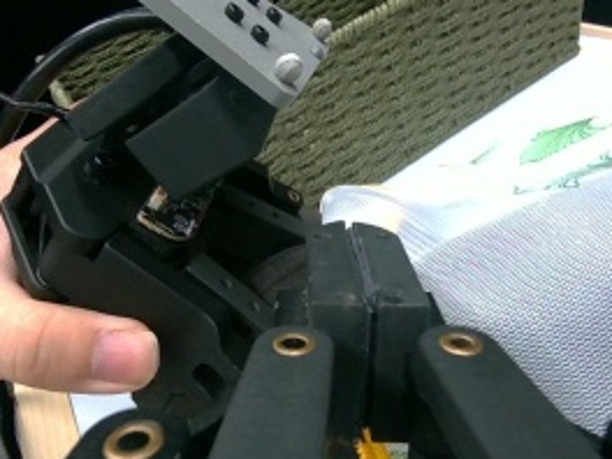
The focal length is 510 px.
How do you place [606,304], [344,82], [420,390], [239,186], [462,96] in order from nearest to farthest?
[420,390], [606,304], [239,186], [344,82], [462,96]

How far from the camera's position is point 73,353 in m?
0.119

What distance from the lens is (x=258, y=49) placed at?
0.355 feet

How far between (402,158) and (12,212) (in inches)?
11.07

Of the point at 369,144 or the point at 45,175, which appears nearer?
the point at 45,175

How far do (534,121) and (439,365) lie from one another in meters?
0.355

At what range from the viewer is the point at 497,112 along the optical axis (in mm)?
394

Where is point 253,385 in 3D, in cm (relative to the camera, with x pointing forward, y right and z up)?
(6.3, -0.7, -2.0)

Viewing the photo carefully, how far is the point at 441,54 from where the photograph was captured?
0.343 metres

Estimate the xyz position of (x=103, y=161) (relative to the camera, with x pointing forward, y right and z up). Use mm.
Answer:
(128, -52, 17)

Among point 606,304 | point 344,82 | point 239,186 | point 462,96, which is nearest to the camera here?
point 606,304

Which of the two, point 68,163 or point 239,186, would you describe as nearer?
point 68,163

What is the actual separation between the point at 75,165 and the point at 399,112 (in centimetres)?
26.1

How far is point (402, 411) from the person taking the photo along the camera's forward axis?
0.082 m

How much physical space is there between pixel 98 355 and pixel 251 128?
2.56 inches

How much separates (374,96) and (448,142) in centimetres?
8.7

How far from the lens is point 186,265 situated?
0.438 feet

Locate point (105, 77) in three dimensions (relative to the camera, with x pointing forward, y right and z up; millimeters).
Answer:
(477, -190, 144)

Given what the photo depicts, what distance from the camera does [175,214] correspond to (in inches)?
5.34

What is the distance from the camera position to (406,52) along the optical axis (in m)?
0.325

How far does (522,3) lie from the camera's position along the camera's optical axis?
358 mm

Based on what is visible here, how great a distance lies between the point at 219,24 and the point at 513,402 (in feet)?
0.284

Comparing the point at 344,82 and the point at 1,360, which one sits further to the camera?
the point at 344,82
